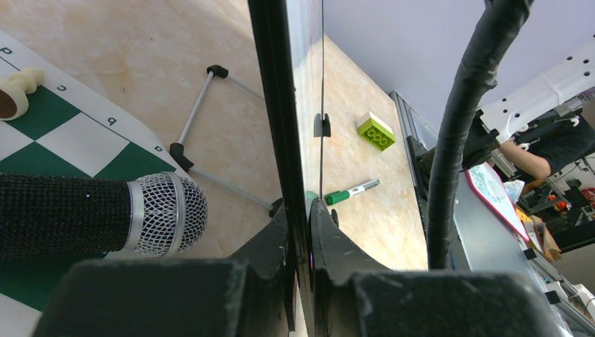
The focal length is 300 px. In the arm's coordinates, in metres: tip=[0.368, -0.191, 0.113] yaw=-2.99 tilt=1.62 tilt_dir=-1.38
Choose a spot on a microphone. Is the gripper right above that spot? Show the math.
Microphone: at (67, 215)
Going straight down, the gripper lands at: (212, 278)
Gap right in the picture: about -0.090 m
Gap up in the picture: about -0.008 m, after correcting for the viewing angle (in raw pixels, the point is above the landing spot)
Picture right, in the arm's axes = (cos(yaw), sin(yaw)) = (cos(-2.99), sin(-2.99)) = (-0.989, -0.151)
Picture up, in the arm's axes = (-sin(yaw), cos(yaw)) = (0.151, -0.989)
Move = gap right * picture right + gap up * picture up = -0.090 * (-0.989, -0.151) + (-0.008) * (0.151, -0.989) = (0.088, 0.022) m
Goal = tip + move = (0.368, -0.191) + (0.088, 0.022) = (0.456, -0.169) m
Distance to move = sqrt(0.088^2 + 0.022^2) = 0.091 m
Lined up (within 0.02 m)? 0.091 >= 0.02, so no
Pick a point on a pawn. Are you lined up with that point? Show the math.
Pawn: at (23, 81)
Going straight down, the gripper lands at: (212, 278)
Gap right in the picture: about -0.152 m
Gap up in the picture: about 0.074 m
Picture right, in the arm's axes = (cos(yaw), sin(yaw)) = (cos(-2.99), sin(-2.99)) = (-0.989, -0.151)
Picture up, in the arm's axes = (-sin(yaw), cos(yaw)) = (0.151, -0.989)
Move = gap right * picture right + gap up * picture up = -0.152 * (-0.989, -0.151) + 0.074 * (0.151, -0.989) = (0.162, -0.050) m
Goal = tip + move = (0.368, -0.191) + (0.162, -0.050) = (0.530, -0.241) m
Distance to move = sqrt(0.162^2 + (-0.050)^2) = 0.170 m
Lined up (within 0.02 m)? 0.170 >= 0.02, so no
